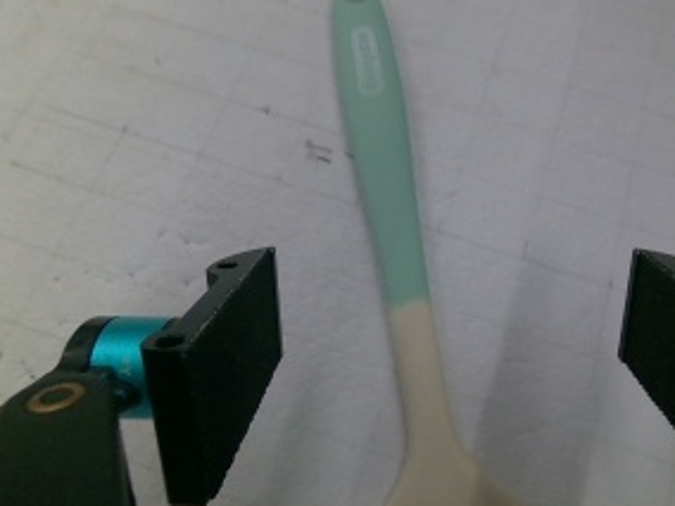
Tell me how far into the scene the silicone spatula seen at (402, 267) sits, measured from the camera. Maybe 0.136 m.
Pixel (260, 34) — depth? About 0.166 m from the camera.
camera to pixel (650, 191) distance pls That's 0.139 m.
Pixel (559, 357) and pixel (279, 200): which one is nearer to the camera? Pixel (559, 357) is the nearer one.
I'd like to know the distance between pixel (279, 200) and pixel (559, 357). Best guess: 0.086 m.
